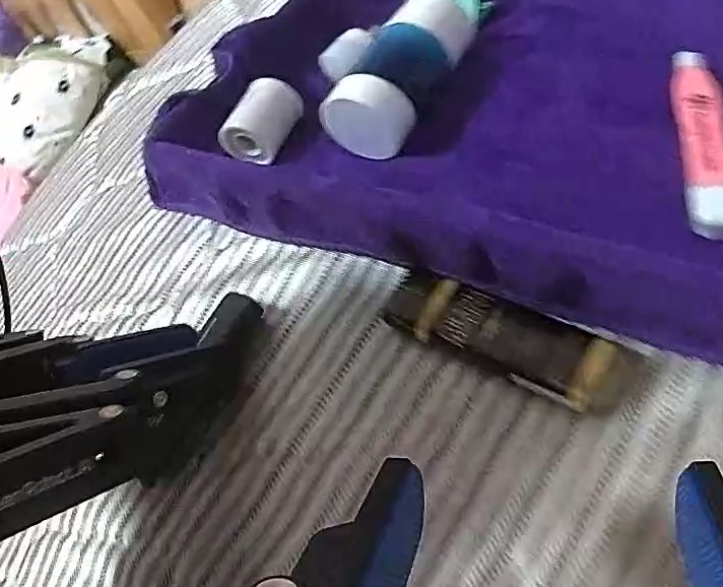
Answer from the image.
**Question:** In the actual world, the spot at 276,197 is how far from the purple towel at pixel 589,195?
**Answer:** 113 millimetres

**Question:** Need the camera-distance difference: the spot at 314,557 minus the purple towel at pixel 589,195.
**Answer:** -112 millimetres

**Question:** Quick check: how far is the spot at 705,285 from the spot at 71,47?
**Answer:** 1440 millimetres

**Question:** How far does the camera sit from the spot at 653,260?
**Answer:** 141 millimetres

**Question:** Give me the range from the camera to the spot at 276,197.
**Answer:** 229 millimetres

